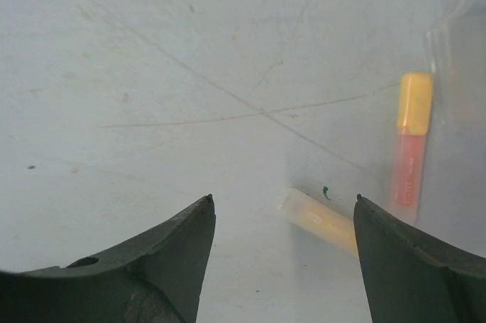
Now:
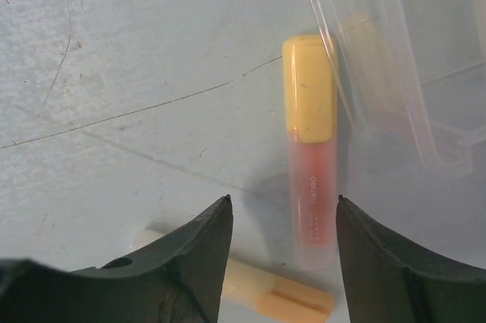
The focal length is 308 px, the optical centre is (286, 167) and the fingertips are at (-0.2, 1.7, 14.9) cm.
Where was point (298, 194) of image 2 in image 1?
[400, 169]
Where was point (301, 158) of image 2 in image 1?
[405, 145]
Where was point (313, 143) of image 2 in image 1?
[416, 135]
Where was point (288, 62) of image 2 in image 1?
[405, 86]
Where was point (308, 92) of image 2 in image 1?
[418, 103]
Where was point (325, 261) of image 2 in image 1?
[410, 219]
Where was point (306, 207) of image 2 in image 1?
[404, 178]
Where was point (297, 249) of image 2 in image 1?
[390, 211]
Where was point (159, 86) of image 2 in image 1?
[322, 93]
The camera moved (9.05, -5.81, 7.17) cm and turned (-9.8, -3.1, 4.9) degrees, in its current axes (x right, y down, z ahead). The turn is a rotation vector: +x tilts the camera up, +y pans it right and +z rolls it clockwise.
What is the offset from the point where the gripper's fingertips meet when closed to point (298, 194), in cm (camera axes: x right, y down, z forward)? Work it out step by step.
In image 1: (400, 169)
Lens distortion: small
With the camera's turn undone = (400, 169) rotated by (9.8, 3.1, -4.9) degrees = (419, 104)
Parallax in x = 419 − 298 = 121 px
Pixels from centre = 419 − 286 = 133 px
Depth = (focal length × move right − pixels from centre × move ahead) / parallax = (308 × 9.05 − 133 × 7.17) / 121 = (2787.4 − 953.61) / 121 = 1833.79 / 121 = 15.2 cm
Right of the camera = (x − centre x) × depth / focal length = (298 − 286) × 15.2 / 308 = 0.6 cm
Down from the camera = (y − centre y) × depth / focal length = (194 − 167) × 15.2 / 308 = 1.3 cm
Offset = (right, down, depth) − fingertips = (0.6, 1.3, 15.2) − (-0.2, 1.7, 14.9) = (0.8, -0.4, 0.3) cm
Would the fingertips close on that exact spot? yes
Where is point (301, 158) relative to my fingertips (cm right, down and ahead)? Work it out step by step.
In image 1: (405, 145)
Lens distortion: small
With the camera's turn undone = (405, 145) rotated by (9.8, 3.1, -4.9) degrees = (424, 78)
Parallax in x = 424 − 301 = 123 px
Pixels from centre = 424 − 286 = 138 px
Depth = (focal length × move right − pixels from centre × move ahead) / parallax = (308 × 9.05 − 138 × 7.17) / 123 = (2787.4 − 989.46) / 123 = 1797.94 / 123 = 14.6 cm
Right of the camera = (x − centre x) × depth / focal length = (301 − 286) × 14.6 / 308 = 0.7 cm
Down from the camera = (y − centre y) × depth / focal length = (158 − 167) × 14.6 / 308 = -0.4 cm
Offset = (right, down, depth) − fingertips = (0.7, -0.4, 14.6) − (-0.2, 1.7, 14.9) = (0.9, -2.1, -0.3) cm
Would the fingertips close on that exact spot? maybe
